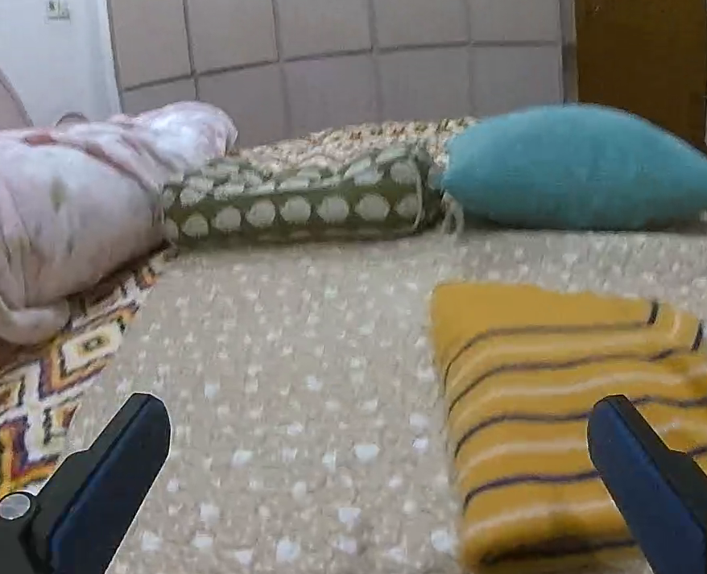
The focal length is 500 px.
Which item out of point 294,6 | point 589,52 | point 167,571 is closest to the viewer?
point 167,571

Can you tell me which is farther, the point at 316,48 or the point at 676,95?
the point at 676,95

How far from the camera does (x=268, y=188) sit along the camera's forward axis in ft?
2.259

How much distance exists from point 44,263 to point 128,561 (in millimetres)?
399

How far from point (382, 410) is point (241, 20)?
2.116 meters

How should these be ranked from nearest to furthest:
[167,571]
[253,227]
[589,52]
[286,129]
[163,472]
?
[167,571]
[163,472]
[253,227]
[286,129]
[589,52]

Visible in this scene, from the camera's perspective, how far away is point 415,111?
7.013 feet

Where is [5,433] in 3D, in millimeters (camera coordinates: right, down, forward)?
(-329, 143, 368)

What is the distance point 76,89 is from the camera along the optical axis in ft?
5.975

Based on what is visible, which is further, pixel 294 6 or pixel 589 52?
pixel 589 52

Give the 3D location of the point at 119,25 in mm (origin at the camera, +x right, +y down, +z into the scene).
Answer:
(-1168, -1251, 1985)

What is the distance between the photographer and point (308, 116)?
2177 mm

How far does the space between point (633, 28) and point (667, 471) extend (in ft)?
10.523

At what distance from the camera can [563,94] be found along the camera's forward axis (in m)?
2.047

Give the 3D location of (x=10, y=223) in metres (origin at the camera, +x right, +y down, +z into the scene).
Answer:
(-0.397, -0.065, 0.468)

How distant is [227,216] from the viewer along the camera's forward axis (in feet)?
2.262

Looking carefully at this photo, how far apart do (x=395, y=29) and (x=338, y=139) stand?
0.980 metres

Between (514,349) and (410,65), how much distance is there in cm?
199.0

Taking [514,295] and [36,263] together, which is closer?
[514,295]

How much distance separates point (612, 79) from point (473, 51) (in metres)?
1.172

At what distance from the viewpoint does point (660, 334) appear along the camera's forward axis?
0.314 meters

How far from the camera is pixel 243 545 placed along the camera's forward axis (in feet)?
0.925

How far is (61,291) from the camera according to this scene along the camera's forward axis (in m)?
0.572
